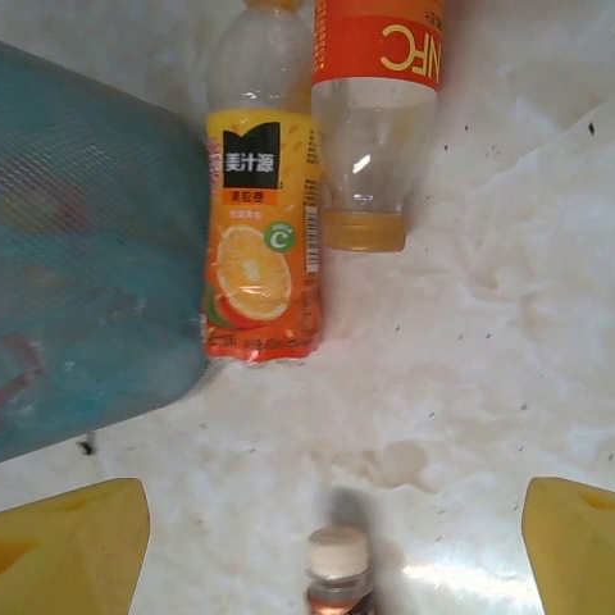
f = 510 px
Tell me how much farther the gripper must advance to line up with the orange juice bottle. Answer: 0.163 m
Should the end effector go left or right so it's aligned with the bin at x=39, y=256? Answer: left
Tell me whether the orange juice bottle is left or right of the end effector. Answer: left
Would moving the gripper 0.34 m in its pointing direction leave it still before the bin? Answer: no
